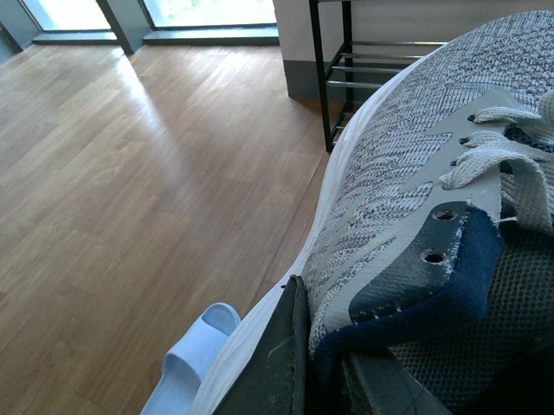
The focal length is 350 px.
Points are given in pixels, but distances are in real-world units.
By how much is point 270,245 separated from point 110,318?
0.361 meters

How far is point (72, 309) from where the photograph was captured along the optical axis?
0.738 m

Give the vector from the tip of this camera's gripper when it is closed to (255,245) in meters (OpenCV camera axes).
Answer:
(-0.055, 0.050, 0.642)

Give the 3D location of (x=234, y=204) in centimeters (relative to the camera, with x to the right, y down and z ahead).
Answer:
(-10.3, -1.8, 83.6)

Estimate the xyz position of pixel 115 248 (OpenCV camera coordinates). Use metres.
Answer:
(-0.388, 0.088, 0.828)

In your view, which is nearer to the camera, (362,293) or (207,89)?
(362,293)

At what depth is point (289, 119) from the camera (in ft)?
3.359

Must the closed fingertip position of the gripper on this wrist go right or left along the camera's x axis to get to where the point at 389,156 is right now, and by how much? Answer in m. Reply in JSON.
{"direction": "right", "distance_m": 0.028}

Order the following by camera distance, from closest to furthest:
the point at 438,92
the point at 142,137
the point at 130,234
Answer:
the point at 438,92, the point at 130,234, the point at 142,137

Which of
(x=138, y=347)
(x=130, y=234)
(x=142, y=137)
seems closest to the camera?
(x=138, y=347)

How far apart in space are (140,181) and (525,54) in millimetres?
974

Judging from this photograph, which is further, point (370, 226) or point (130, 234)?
point (130, 234)

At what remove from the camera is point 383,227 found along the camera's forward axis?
83 millimetres

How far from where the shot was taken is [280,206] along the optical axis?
801 millimetres

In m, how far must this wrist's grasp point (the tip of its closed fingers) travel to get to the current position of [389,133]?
0.065

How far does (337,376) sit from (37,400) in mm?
784

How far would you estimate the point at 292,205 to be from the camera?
797 millimetres

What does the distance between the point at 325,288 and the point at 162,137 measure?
112.3 cm

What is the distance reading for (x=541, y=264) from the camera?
7.7 centimetres

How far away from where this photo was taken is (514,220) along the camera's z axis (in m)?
0.082

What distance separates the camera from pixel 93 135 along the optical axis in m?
1.209

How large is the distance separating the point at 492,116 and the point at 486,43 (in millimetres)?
58

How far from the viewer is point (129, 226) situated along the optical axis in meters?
0.867

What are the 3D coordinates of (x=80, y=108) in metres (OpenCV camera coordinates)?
(-0.792, -0.416, 1.379)

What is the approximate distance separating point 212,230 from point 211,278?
128mm

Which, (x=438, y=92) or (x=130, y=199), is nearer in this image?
(x=438, y=92)

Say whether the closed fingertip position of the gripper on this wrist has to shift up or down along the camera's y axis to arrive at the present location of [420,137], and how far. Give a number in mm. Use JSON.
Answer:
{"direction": "up", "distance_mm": 46}
